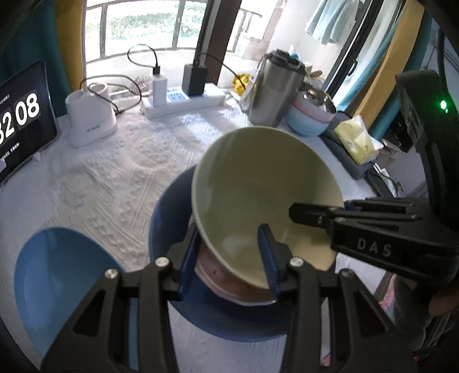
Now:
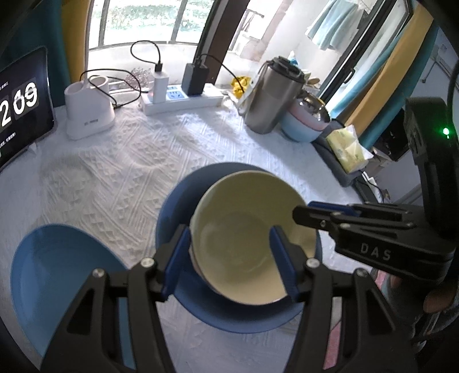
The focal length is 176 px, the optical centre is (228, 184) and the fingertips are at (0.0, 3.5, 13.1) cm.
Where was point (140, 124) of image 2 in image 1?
[142, 128]
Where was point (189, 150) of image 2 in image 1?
[192, 150]
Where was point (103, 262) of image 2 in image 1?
[104, 266]
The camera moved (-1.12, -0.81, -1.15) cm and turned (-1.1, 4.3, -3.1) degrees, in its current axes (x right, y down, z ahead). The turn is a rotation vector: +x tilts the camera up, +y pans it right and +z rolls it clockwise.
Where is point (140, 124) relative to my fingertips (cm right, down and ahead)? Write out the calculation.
In image 1: (142, 128)
Lens distortion: too large to triangulate
Depth by eye ≈ 27.8 cm
Right of the camera ≈ -16.0 cm
Down from the camera ≈ -10.9 cm
Offset = (right, down, depth) − fingertips = (-16.0, -10.9, 27.8) − (0.0, 3.5, 13.1) = (-16.0, -14.4, 14.7) cm
Between the fingers? no
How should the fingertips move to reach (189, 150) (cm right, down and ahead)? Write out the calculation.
In image 1: (192, 150)
Lens distortion: small
Corrected for the turn = (192, 150) rotated by (1.1, -4.3, 3.1) degrees = (180, 144)
Parallax in x = 180 − 189 = -9 px, too small to triangulate
Depth by eye ≈ 28.6 cm
Right of the camera ≈ -6.5 cm
Down from the camera ≈ -5.7 cm
Offset = (right, down, depth) − fingertips = (-6.5, -5.7, 28.6) − (0.0, 3.5, 13.1) = (-6.5, -9.2, 15.5) cm
Between the fingers? no
